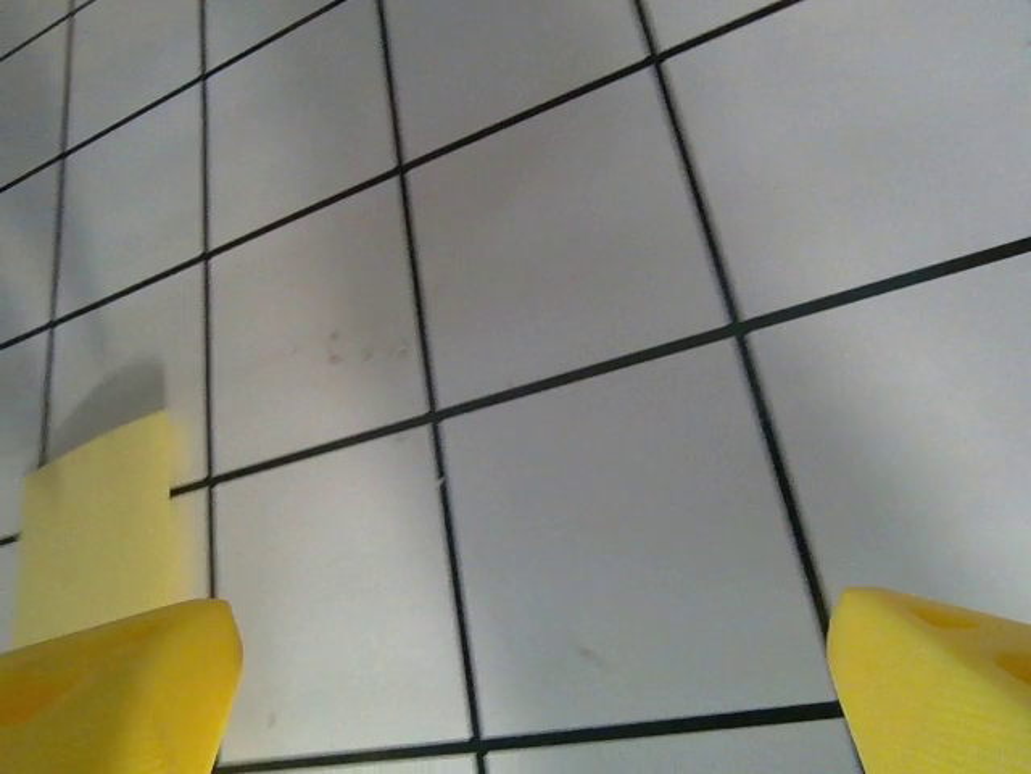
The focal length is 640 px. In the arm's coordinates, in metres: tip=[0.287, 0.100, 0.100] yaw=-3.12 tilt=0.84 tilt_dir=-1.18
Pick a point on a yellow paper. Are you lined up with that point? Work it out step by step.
Yellow paper: at (102, 549)
Going straight down, the gripper lands at: (654, 610)
Error right in the picture: about -0.224 m
Error up in the picture: about 0.024 m
Picture right, in the arm's axes = (cos(yaw), sin(yaw)) = (cos(-3.12), sin(-3.12)) = (-1.000, -0.022)
Picture up, in the arm's axes = (-sin(yaw), cos(yaw)) = (0.022, -1.000)
Move = error right * picture right + error up * picture up = -0.224 * (-1.000, -0.022) + 0.024 * (0.022, -1.000) = (0.225, -0.019) m
New position = tip + move = (0.287, 0.100) + (0.225, -0.019) = (0.512, 0.081) m
Distance to move = sqrt(0.225^2 + (-0.019)^2) = 0.226 m
Lined up (within 0.02 m)? 0.226 >= 0.02, so no
